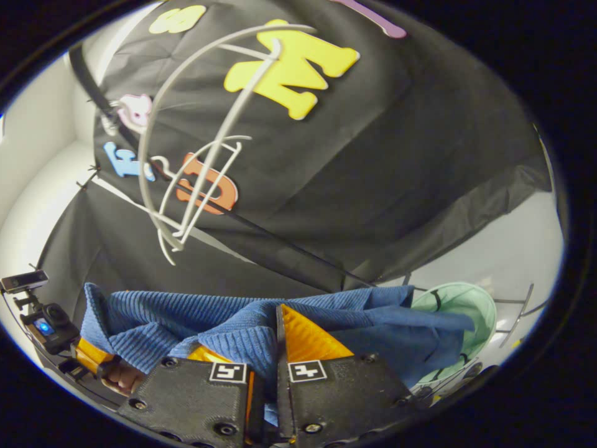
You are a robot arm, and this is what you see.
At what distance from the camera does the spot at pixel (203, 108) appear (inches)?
19.6
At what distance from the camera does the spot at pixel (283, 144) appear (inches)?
23.0
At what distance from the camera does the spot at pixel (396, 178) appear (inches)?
25.3
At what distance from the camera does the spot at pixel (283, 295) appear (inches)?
38.6
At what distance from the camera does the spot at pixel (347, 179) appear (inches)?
26.2
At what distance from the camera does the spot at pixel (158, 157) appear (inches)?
25.5
